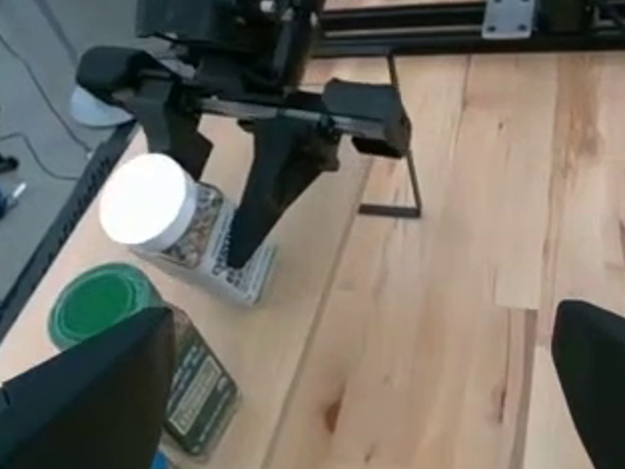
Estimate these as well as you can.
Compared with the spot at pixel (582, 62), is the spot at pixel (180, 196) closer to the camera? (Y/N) Y.
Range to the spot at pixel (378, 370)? 19.6 in.
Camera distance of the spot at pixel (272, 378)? 13.6 in.
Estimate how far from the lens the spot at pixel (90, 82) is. 14.2 in.
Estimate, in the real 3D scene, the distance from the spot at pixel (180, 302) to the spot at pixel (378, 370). 7.0 in.
